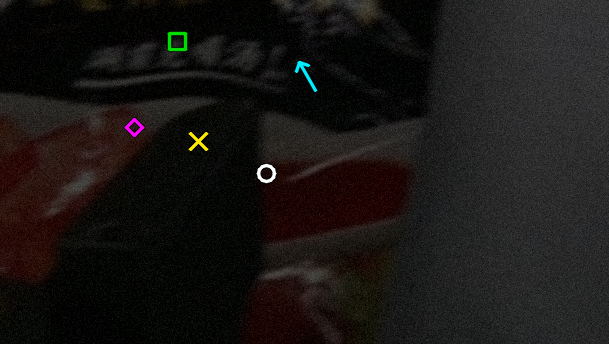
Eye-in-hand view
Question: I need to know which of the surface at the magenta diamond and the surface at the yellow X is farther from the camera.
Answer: surface at the magenta diamond

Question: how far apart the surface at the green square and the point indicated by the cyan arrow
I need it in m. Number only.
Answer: 0.024

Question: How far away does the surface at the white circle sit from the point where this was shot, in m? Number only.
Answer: 0.131

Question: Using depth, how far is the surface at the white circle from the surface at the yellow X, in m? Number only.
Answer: 0.044

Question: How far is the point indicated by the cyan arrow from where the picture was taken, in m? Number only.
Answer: 0.139

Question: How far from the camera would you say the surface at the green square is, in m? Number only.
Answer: 0.147

